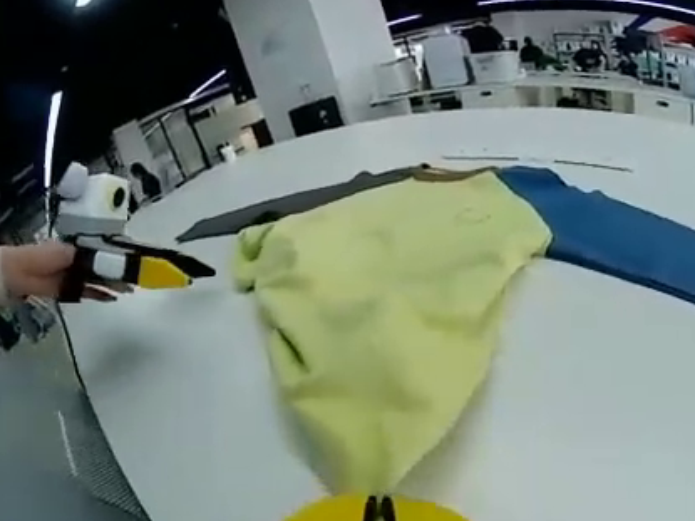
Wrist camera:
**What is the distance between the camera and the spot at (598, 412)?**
121 mm.

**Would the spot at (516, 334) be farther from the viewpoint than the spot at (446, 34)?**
No.

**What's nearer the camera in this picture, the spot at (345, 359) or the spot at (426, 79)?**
The spot at (345, 359).

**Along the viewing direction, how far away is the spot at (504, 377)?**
162 mm.

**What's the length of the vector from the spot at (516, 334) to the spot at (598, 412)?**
71 mm.

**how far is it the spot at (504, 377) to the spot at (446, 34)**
2524 mm.

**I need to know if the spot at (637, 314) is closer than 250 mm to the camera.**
Yes.

